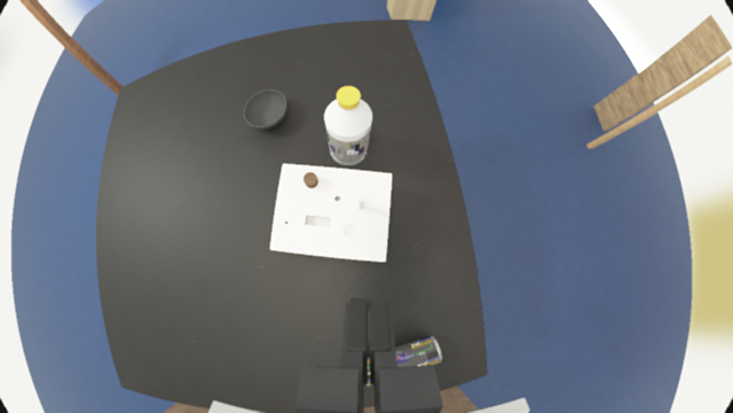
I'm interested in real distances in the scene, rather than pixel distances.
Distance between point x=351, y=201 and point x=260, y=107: 12 in
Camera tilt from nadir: 12 deg
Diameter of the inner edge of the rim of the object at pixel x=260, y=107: 3 in
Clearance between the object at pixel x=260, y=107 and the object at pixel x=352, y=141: 4 in
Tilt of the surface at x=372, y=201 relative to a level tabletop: 0 deg
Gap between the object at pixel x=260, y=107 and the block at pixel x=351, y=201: 4 in
